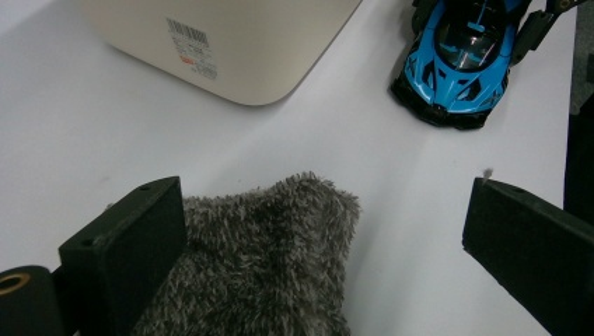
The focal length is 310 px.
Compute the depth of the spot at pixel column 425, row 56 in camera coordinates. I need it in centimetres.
20.7
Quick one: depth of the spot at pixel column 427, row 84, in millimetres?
200
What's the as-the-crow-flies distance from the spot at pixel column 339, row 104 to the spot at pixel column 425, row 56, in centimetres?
6.6
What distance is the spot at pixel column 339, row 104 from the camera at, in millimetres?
215
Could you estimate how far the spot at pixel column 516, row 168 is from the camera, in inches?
7.6
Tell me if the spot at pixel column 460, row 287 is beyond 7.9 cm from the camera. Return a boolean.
True
